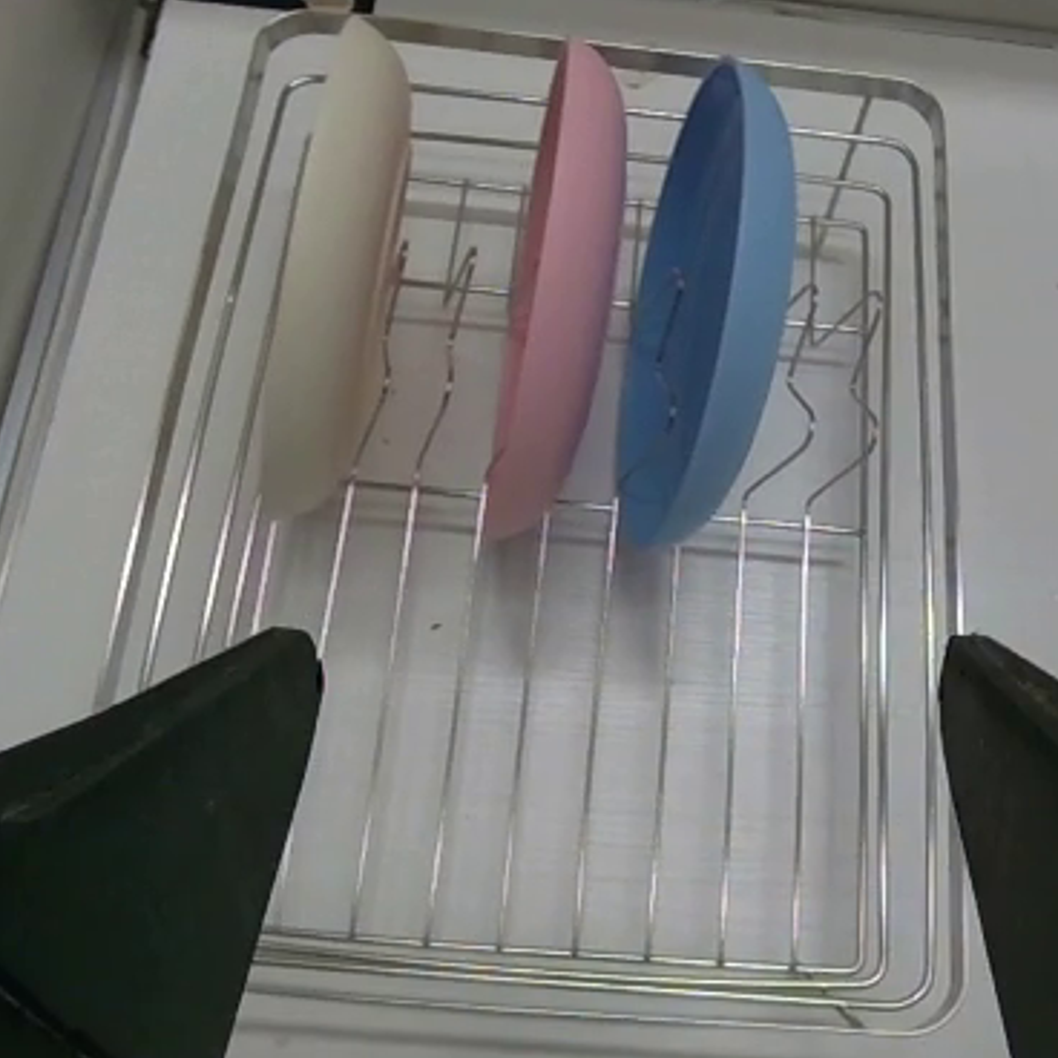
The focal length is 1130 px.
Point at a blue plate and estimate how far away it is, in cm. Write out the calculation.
Location: (720, 254)
Edges: (661, 542), (759, 78)
Size in the image = sqrt((759 - 661)**2 + (542 - 78)**2) = 474 px
Physical size ~ 16.9 cm
Depth = focal length * physical size / size in the image = 1130 * 16.9 / 474 = 40.3 cm
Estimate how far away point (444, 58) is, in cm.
63.1
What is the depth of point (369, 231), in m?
0.396
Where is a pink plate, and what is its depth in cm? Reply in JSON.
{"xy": [564, 248], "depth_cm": 36.2}
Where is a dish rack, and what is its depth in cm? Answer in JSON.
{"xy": [622, 780], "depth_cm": 50.1}
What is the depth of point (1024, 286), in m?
0.611
